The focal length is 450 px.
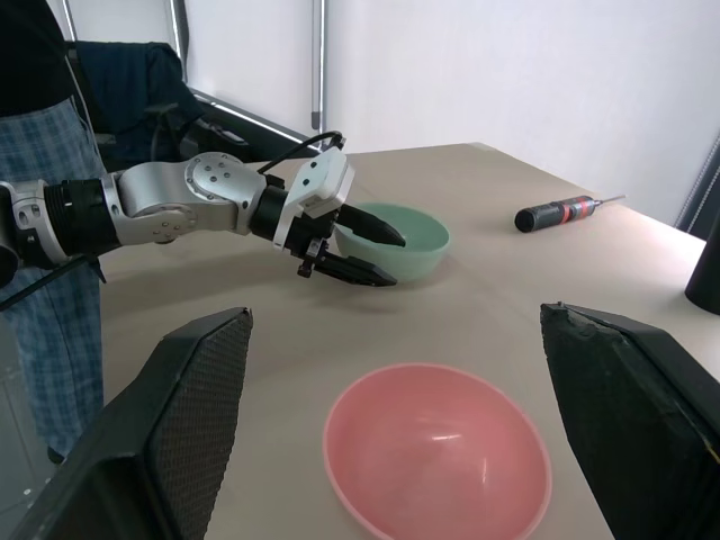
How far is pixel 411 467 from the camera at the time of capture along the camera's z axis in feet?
0.967

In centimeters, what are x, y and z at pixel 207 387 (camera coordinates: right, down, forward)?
(-2.5, 2.0, 7.5)

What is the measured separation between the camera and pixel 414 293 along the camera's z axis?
18.44 inches

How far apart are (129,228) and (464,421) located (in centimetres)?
29.5

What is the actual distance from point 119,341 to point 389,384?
229mm

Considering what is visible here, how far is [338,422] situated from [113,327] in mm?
225

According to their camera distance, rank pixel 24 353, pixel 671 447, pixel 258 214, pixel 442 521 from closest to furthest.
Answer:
pixel 671 447, pixel 442 521, pixel 258 214, pixel 24 353

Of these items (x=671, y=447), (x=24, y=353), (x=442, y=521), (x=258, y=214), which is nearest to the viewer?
(x=671, y=447)

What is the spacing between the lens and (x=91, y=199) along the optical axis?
34.1 cm

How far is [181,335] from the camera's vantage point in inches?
3.05

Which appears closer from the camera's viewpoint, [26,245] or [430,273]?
[26,245]

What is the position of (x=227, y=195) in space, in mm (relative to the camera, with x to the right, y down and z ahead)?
(-107, -64, 374)

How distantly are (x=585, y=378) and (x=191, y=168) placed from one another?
36.3 centimetres

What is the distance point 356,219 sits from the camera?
0.429m

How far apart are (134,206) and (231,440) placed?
313 mm

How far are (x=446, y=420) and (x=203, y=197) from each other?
260 millimetres

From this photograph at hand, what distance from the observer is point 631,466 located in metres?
0.069

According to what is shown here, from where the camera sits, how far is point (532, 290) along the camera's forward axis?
1.607 ft

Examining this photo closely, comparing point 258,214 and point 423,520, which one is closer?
point 423,520

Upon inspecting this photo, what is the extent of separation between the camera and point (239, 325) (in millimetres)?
92

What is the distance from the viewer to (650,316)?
467 mm

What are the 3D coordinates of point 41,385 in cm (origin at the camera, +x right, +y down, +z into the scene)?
(-53.3, 19.4, 74.4)

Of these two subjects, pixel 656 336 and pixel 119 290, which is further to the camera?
pixel 119 290
